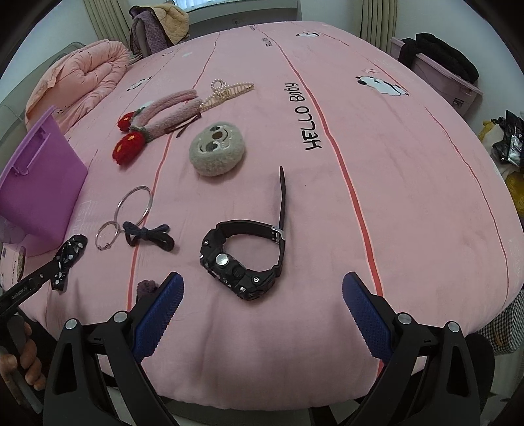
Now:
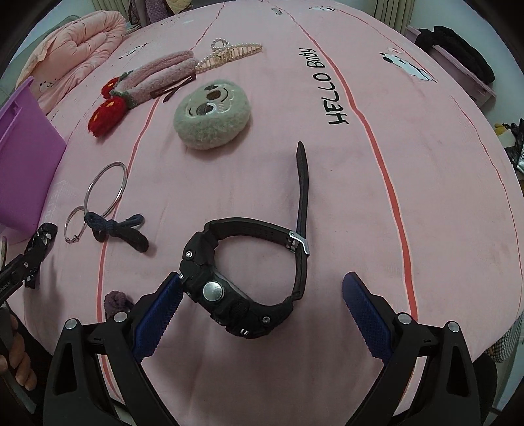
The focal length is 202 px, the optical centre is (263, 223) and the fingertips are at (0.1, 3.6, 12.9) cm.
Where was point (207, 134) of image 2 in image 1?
[214, 165]
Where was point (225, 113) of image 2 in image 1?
[226, 149]
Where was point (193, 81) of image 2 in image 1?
[199, 119]
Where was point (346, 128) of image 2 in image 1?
[319, 151]
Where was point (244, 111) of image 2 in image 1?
[240, 147]
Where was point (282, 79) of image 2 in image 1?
[270, 115]
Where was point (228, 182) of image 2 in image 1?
[231, 198]
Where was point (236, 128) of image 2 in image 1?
[235, 159]
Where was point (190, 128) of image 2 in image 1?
[202, 161]
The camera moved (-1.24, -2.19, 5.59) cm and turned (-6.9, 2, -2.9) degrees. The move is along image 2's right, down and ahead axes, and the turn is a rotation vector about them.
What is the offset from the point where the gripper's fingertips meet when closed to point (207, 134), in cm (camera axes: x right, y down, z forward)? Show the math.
Same point in image 1: (214, 165)
Lens distortion: too large to triangulate
Depth by eye ~ 13.9 cm
Right of the camera ~ -4.3 cm
Down from the camera ~ -6.8 cm
Offset = (right, down, depth) - fingertips = (-4.3, -6.8, 13.9) - (0.1, 3.6, 12.9) = (-4.4, -10.4, 1.0) cm
Between the fingers? no
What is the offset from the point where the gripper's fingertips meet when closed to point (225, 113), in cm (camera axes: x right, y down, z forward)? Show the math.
Same point in image 1: (226, 149)
Lens distortion: too large to triangulate
Depth by eye ~ 13.6 cm
Right of the camera ~ -2.9 cm
Down from the camera ~ -8.5 cm
Offset = (right, down, depth) - fingertips = (-2.9, -8.5, 13.6) - (0.1, 3.6, 12.9) = (-3.0, -12.1, 0.7) cm
Between the fingers? no
